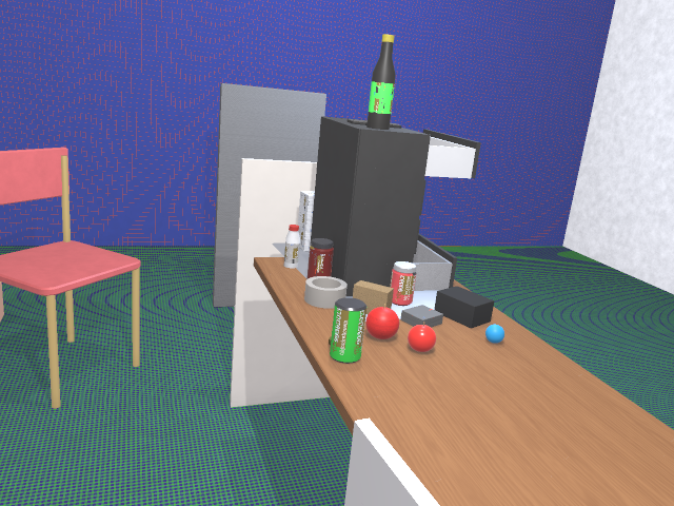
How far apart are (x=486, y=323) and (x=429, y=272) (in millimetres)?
235

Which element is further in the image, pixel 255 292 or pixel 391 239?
pixel 255 292

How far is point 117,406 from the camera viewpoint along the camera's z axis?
212.6 centimetres

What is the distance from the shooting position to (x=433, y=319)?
1388mm

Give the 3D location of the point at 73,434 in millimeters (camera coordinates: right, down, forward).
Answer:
(-881, 608, 1946)

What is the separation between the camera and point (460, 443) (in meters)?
0.94

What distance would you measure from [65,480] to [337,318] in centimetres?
113.7

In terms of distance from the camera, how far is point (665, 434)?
1.02m

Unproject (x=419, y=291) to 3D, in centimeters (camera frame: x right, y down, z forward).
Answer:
(23.8, 11.0, 163.3)

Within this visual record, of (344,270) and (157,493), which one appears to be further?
(157,493)

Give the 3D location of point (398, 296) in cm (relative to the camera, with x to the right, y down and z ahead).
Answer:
(16.3, 11.5, 149.9)

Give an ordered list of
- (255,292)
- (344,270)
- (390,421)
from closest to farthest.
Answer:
(390,421) → (344,270) → (255,292)

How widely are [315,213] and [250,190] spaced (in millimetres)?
293

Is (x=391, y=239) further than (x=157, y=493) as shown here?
No

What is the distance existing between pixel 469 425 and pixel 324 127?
1.01 metres

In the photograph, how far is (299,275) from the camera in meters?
1.67

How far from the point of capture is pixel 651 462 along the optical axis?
934 millimetres

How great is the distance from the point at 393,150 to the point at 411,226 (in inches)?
8.38

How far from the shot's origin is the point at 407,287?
1.49 meters

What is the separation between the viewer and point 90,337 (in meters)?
2.62

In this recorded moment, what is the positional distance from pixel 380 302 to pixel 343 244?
0.670 feet

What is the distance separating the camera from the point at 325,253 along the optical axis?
1.56 m

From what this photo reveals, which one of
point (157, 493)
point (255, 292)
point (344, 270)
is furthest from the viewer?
point (255, 292)
